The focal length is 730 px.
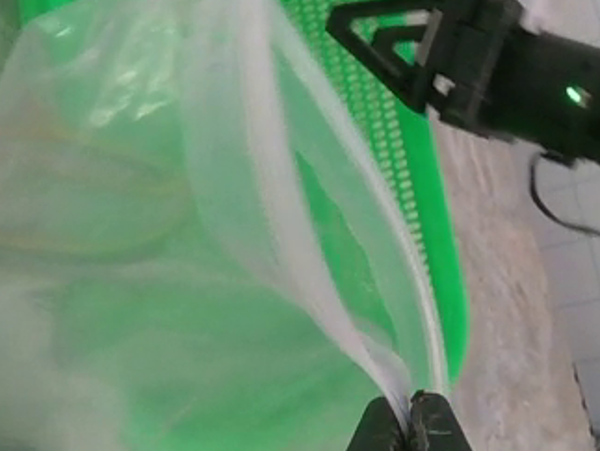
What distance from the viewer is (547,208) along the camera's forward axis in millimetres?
828

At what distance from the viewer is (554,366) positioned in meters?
0.72

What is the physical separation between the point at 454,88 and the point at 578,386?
0.52m

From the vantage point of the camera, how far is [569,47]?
1.096 feet

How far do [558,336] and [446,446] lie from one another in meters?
0.71

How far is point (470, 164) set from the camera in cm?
71.0

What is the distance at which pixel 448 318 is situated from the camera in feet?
1.53

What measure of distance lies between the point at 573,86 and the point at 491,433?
38.3cm

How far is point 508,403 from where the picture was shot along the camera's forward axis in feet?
2.12

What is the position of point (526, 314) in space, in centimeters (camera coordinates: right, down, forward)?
(22.6, 8.9, 71.0)

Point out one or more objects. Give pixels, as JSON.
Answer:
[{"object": "pale zipper", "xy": [272, 166]}]

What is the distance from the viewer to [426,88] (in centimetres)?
34.1

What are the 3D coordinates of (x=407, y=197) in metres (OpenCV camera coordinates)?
(0.073, -0.019, 0.484)

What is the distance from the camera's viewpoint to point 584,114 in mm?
324
